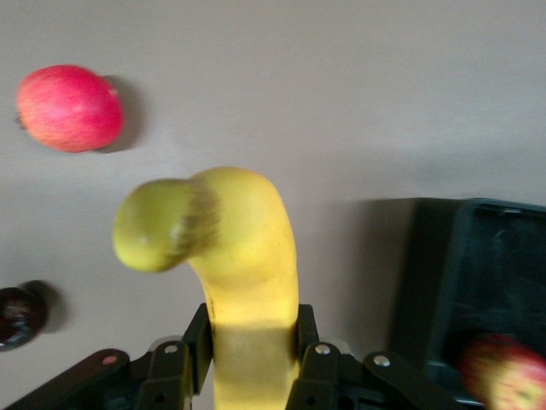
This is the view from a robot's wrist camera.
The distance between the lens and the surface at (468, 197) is 0.338 metres.
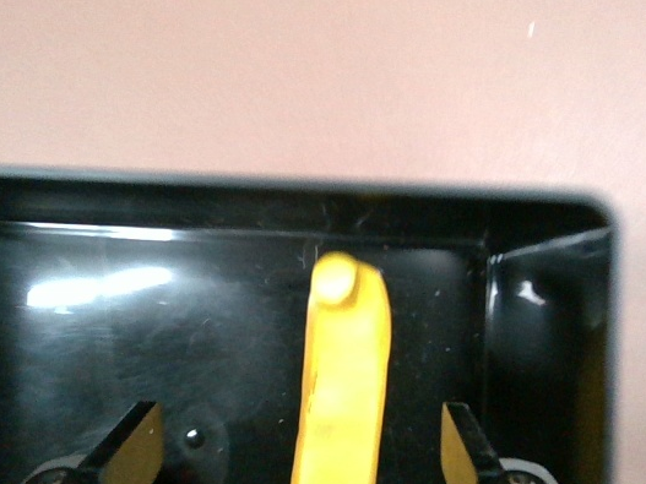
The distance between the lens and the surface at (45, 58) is 0.261 metres.
